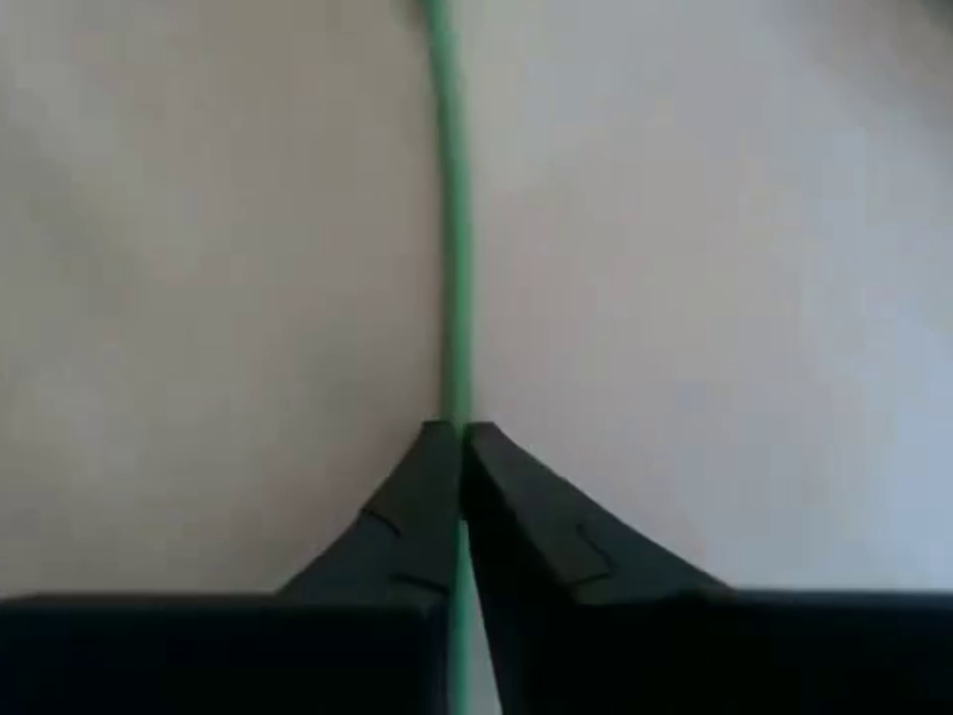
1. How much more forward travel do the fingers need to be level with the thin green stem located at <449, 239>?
13 mm.
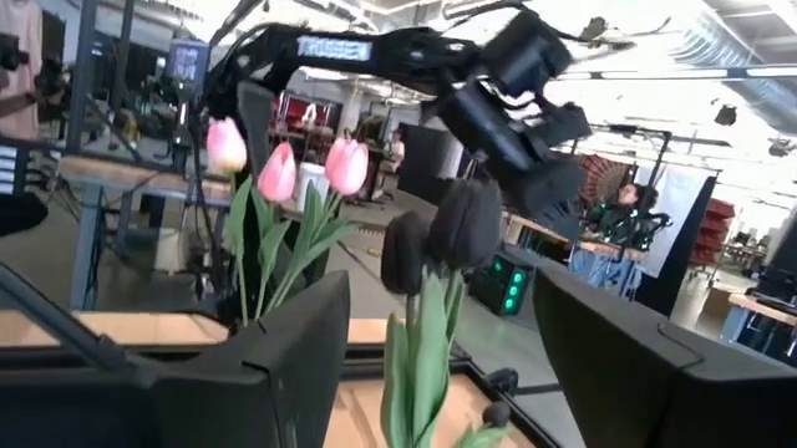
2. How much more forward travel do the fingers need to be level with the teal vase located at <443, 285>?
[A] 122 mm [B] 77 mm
B
